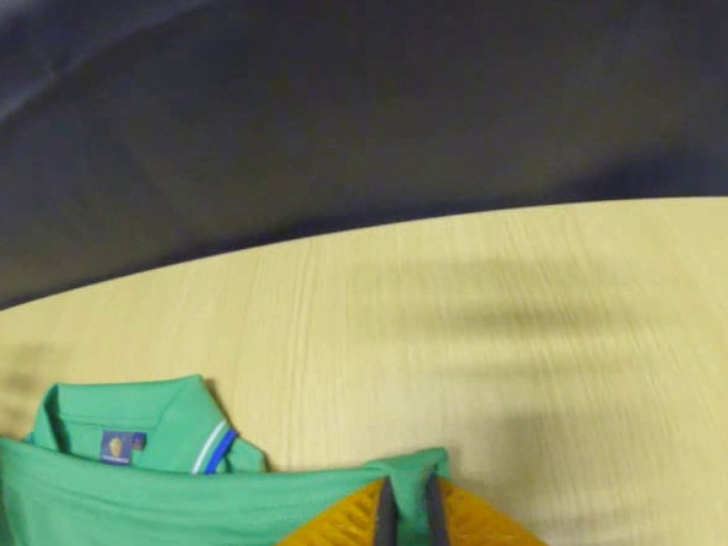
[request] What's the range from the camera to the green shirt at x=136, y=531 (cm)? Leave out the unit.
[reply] 13.4
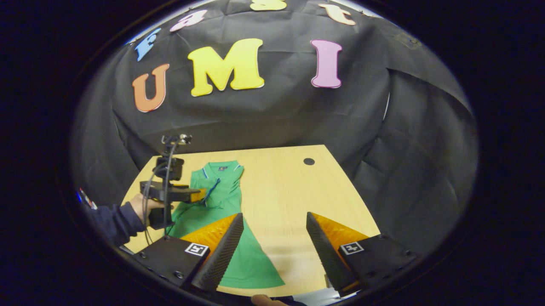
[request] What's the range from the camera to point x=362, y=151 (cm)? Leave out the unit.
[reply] 79.0
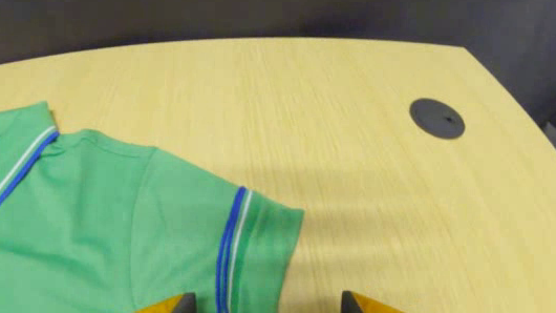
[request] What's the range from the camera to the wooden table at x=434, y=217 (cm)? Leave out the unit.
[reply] 20.3
